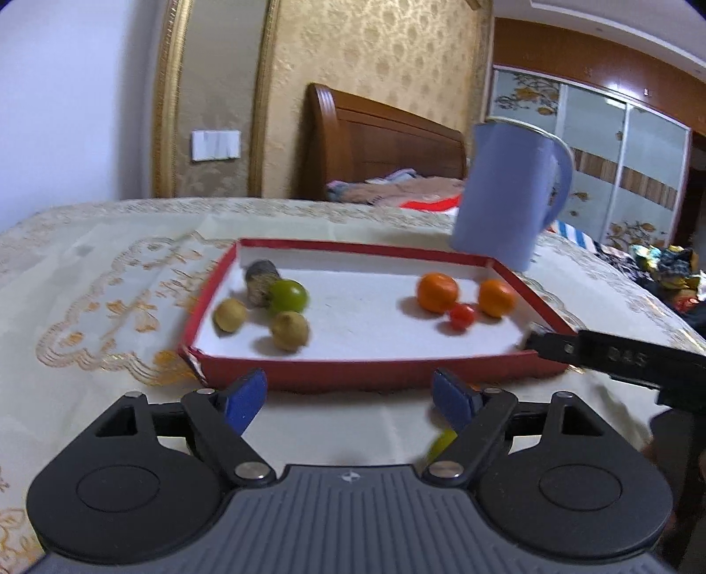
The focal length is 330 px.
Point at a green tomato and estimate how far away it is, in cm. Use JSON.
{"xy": [287, 296], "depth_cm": 26.8}
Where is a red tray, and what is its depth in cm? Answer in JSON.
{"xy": [373, 339], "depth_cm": 27.5}
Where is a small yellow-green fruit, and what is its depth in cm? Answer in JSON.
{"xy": [231, 313], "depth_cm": 24.5}
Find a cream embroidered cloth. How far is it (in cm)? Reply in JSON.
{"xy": [99, 285], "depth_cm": 28.4}
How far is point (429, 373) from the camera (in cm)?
21.5
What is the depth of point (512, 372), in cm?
23.5
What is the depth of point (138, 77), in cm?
65.2
